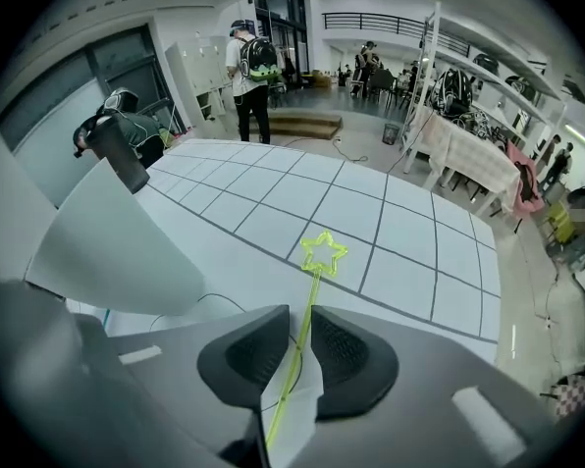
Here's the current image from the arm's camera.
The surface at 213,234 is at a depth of 16 centimetres.
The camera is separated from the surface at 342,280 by 12 centimetres.
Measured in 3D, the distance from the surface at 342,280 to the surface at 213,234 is 14 centimetres.
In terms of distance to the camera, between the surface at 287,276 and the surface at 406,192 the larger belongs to the surface at 406,192.
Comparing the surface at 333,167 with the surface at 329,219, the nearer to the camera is the surface at 329,219.
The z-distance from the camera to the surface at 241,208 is 18 centimetres.
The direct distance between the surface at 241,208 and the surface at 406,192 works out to 22 centimetres.
